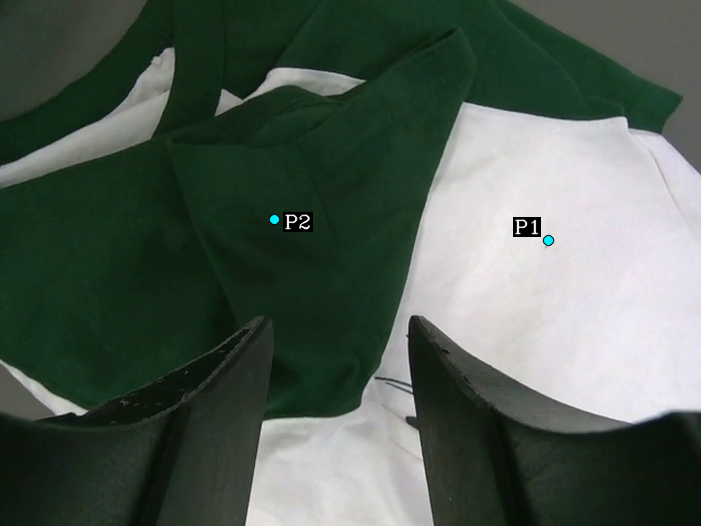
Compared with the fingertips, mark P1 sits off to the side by 5 inches to the right.
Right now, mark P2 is 3 inches from the gripper tips.
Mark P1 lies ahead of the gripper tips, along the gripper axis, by 4 inches.
